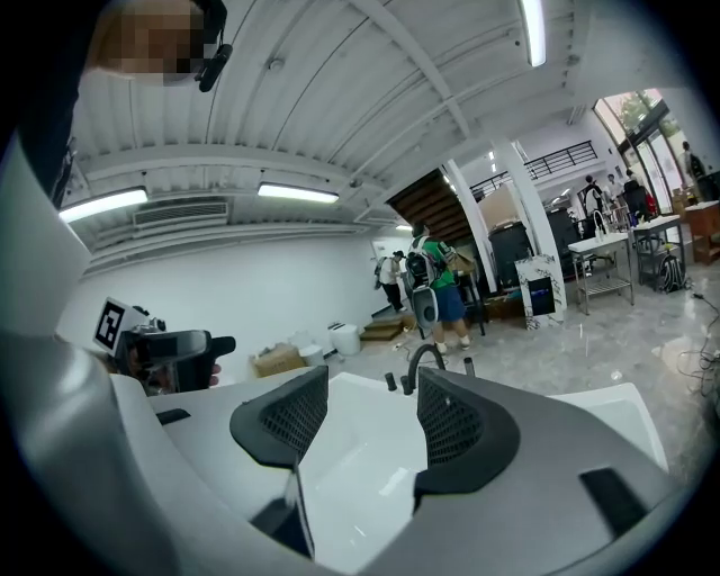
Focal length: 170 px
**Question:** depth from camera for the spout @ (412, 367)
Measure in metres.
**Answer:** 0.479 metres

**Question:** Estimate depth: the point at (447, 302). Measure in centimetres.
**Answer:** 172.1 centimetres

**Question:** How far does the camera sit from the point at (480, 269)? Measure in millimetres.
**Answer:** 2790 millimetres

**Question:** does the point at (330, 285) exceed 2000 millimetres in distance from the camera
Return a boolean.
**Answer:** true

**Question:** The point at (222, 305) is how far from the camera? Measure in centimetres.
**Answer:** 224.1 centimetres

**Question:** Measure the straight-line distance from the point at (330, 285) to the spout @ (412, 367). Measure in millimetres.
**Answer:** 3399 millimetres

